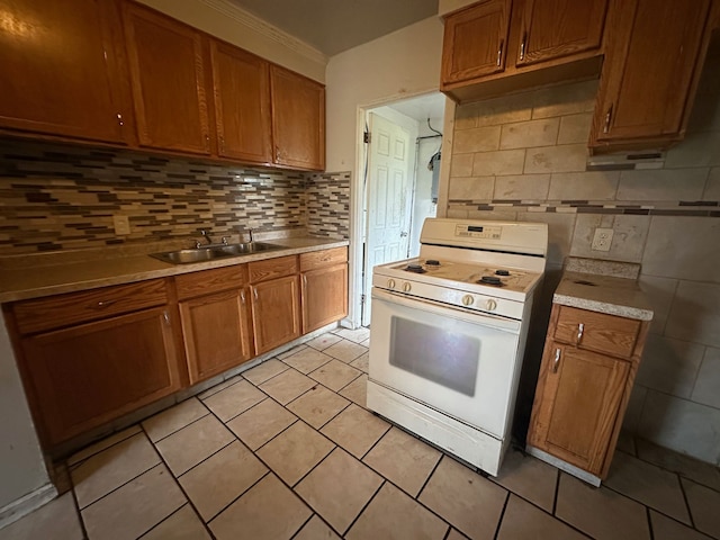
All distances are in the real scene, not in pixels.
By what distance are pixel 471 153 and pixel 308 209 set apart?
1686 millimetres

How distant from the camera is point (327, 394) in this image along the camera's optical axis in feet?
6.28

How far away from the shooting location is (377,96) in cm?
231

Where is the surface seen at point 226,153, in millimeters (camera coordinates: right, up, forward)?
(-933, 815, 2002)

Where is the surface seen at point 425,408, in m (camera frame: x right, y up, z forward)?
(0.34, -0.72, 1.47)

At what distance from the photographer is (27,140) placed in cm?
141

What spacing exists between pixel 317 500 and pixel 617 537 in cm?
118

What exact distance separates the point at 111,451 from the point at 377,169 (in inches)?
105

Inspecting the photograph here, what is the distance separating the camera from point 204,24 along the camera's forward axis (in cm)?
180

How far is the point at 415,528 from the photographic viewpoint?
3.71ft

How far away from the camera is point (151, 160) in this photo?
191cm

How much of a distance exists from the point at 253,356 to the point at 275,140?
1.68 metres

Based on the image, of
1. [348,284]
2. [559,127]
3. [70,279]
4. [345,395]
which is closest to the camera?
[70,279]

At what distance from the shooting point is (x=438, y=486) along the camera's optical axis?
130 cm

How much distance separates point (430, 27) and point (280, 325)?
2.39 m

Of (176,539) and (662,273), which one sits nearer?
(176,539)

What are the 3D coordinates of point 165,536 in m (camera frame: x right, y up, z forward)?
(-0.74, -1.01, 1.09)

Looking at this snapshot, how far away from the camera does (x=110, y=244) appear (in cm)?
180

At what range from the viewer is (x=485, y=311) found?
1.22 metres

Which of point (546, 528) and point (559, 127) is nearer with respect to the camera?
point (546, 528)

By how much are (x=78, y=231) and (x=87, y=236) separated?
5cm

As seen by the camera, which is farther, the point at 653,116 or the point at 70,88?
the point at 70,88

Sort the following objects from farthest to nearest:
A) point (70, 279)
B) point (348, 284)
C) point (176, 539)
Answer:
point (348, 284) > point (70, 279) > point (176, 539)
